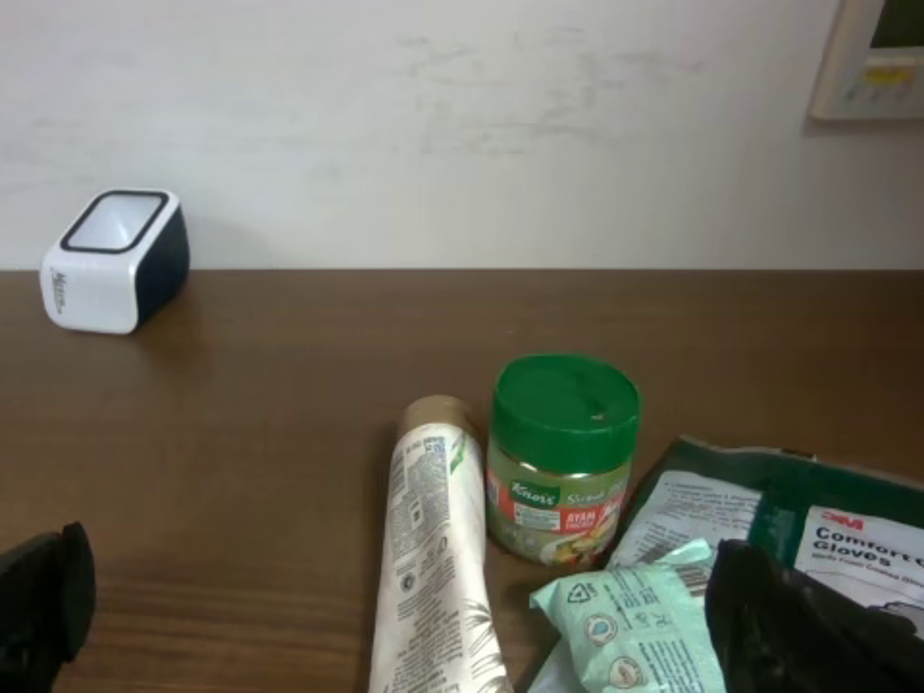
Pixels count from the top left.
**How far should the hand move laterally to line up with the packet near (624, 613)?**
8.8 cm to the right

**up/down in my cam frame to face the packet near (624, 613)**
Down

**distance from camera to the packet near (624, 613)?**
About 23.1 cm

